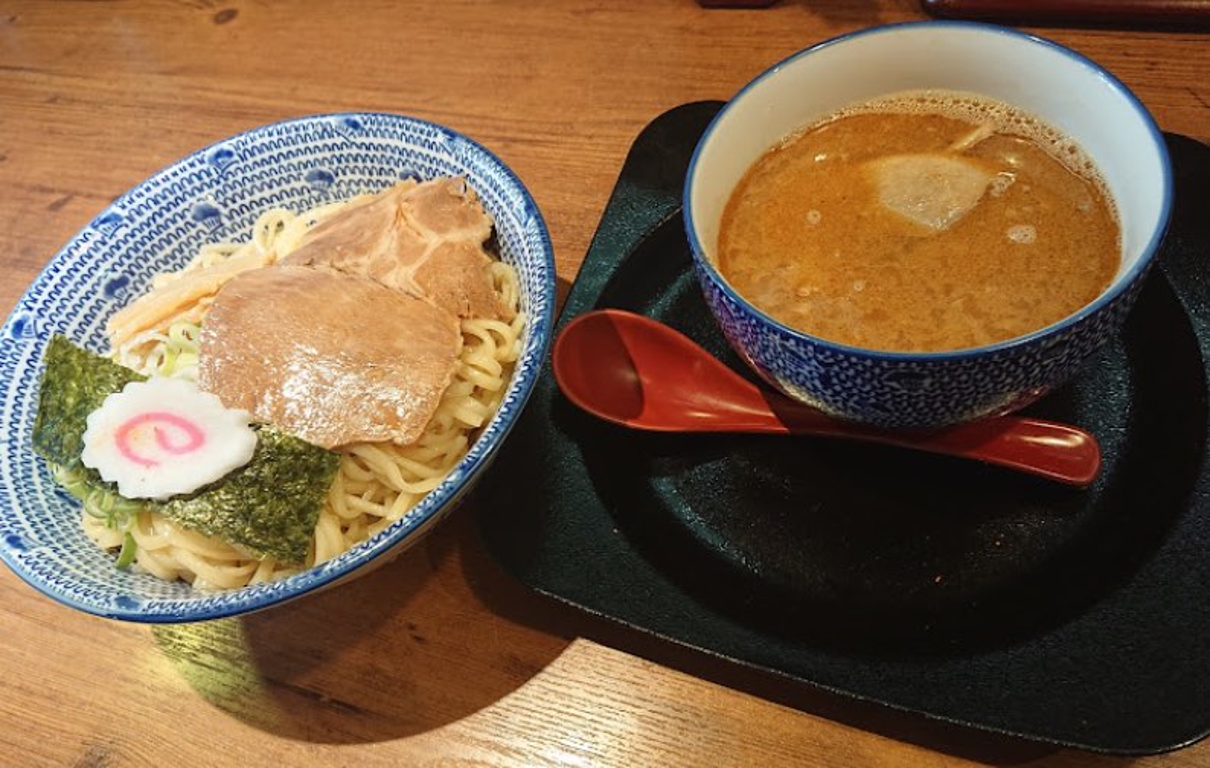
For a two-finger grasp, how wide is the chashu pork slice at 326,354? Around 52 mm
Please tell me the depth of the red plastic spoon as seen from the camera. Around 366 mm
The chashu pork slice at 326,354, length end to end? Around 78 mm
wondering how long the red plastic spoon is Around 168 mm
